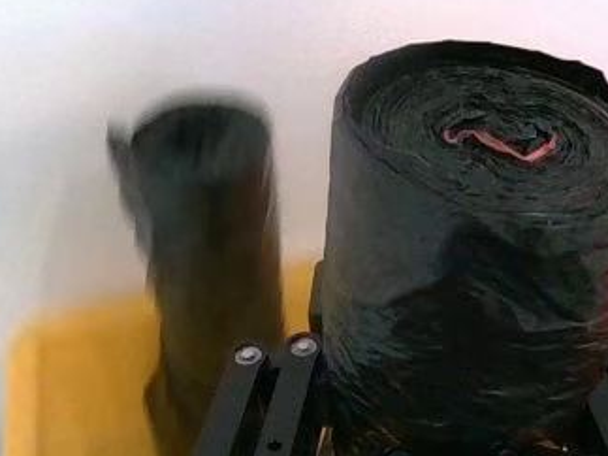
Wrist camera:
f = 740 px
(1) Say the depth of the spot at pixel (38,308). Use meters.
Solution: 0.319 meters
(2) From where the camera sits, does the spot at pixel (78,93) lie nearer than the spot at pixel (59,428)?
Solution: yes
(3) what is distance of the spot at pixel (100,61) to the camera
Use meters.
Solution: 0.257 meters
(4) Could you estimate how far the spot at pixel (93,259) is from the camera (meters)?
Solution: 0.310 meters
